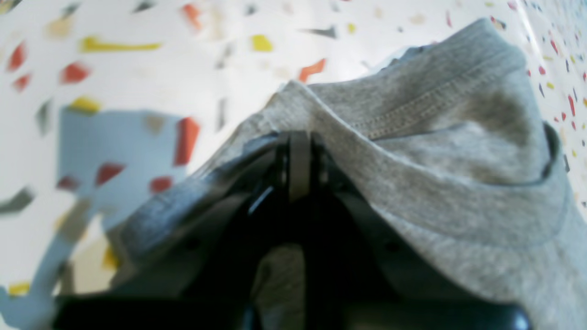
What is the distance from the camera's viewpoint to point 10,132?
0.284 ft

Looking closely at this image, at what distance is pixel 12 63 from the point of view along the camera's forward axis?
90 mm

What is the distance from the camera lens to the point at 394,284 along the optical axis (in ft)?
0.176

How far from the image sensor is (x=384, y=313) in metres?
0.040
